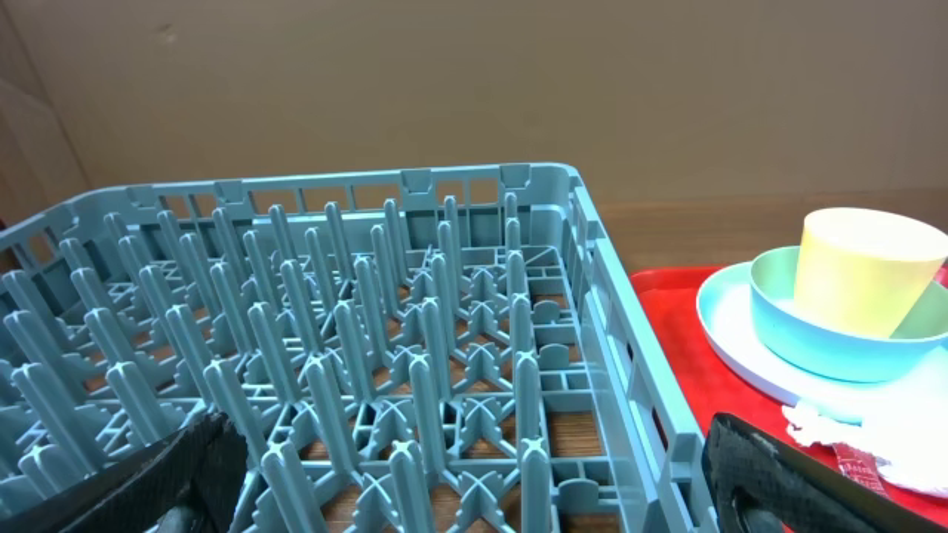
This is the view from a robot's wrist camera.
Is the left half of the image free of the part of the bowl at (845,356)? yes
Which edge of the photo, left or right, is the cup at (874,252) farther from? left
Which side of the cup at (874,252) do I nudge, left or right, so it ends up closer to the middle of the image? right
